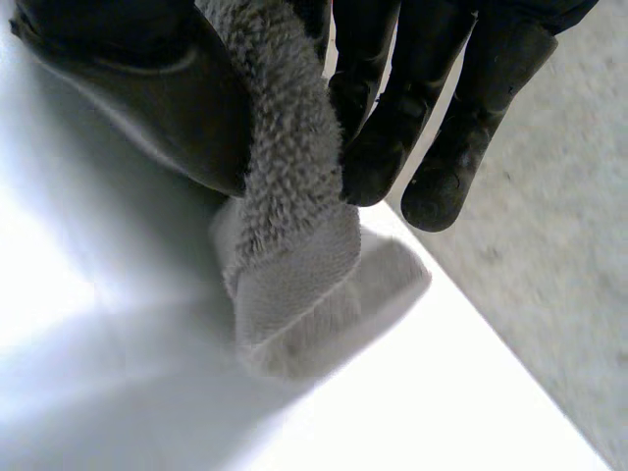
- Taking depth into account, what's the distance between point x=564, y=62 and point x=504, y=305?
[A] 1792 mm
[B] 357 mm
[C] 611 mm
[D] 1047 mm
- [B]
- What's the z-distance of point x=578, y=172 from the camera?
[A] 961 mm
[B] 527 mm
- [B]
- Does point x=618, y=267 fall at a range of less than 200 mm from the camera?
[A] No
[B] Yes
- [A]
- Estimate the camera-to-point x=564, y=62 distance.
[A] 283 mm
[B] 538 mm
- [B]
